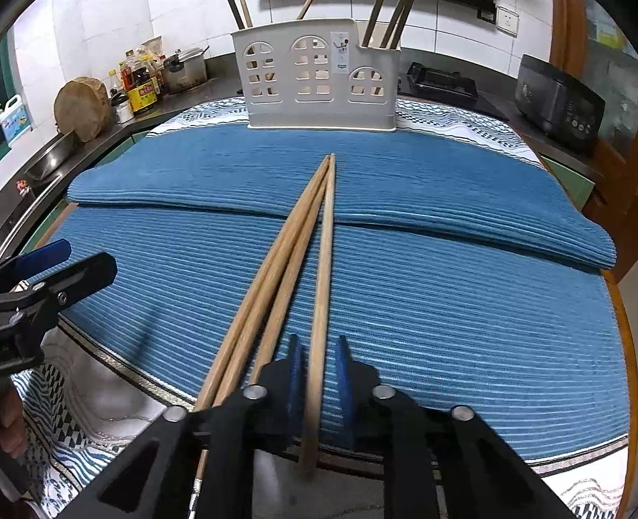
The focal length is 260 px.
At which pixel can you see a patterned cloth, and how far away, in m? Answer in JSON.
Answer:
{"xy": [116, 418], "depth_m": 0.096}

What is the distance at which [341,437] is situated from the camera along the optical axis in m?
0.097

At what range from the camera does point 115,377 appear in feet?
0.372

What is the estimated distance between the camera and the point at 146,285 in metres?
0.159

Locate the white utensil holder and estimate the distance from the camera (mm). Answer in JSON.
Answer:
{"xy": [320, 73], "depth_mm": 240}

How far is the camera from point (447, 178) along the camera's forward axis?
0.214 m

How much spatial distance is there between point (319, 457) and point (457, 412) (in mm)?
65

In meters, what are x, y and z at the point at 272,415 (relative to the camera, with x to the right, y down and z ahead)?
(-0.014, 0.047, 0.069)

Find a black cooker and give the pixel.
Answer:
[558, 99]

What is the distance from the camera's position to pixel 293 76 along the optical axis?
0.808 ft

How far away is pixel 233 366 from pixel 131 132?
982 millimetres

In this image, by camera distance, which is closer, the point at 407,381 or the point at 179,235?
the point at 407,381

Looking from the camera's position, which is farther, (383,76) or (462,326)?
(383,76)

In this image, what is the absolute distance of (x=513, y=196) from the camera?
195mm

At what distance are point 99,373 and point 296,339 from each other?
0.138 meters

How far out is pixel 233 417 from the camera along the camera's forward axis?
63mm

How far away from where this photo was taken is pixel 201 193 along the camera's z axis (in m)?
0.210

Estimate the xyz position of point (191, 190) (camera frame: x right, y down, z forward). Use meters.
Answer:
(-0.117, -0.066, 0.216)

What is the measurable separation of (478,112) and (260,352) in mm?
724

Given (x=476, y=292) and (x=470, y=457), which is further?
(x=476, y=292)
